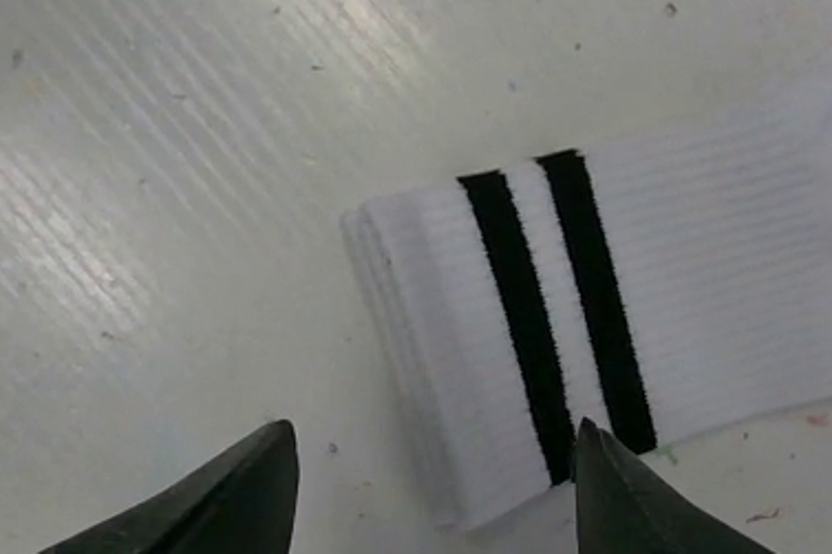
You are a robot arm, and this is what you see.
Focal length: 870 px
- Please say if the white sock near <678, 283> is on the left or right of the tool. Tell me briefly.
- To reach the white sock near <678, 283>, the hand has to go right.
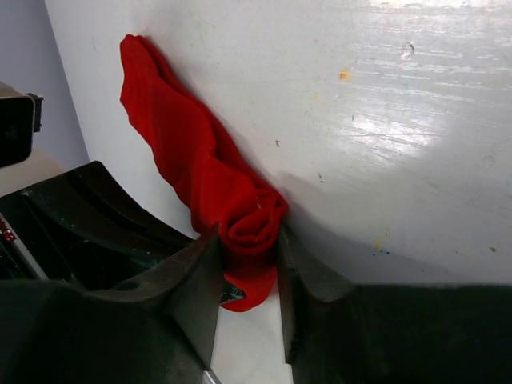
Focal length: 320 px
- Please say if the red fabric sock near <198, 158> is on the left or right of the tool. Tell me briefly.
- To reach the red fabric sock near <198, 158>, the hand has to go left.
